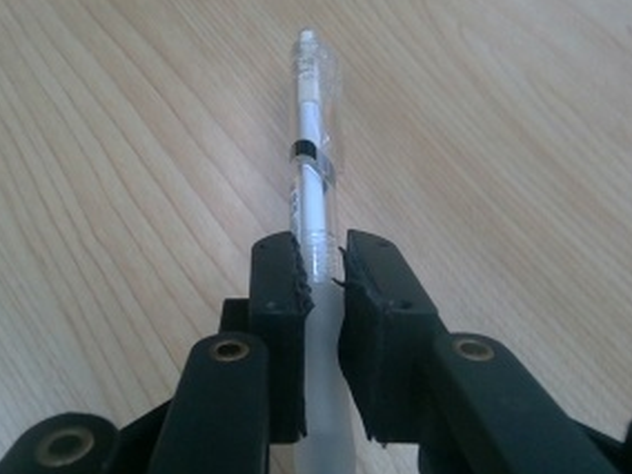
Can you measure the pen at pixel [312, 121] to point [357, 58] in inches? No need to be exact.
~3 inches

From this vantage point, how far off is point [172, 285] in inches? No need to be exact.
~6 inches

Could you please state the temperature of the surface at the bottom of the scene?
The temperature of the surface cannot be determined from a photograph.

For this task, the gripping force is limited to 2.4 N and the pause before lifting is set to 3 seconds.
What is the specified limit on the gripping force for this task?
2.4 N

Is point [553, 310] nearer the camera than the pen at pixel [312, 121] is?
no

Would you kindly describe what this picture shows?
The picture shows the two black jaws of a gripper positioned on either side of a clear and white pen lying on a surface with a light wood grain.

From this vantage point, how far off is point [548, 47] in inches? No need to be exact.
~7 inches

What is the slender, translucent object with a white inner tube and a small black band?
It is a pen.

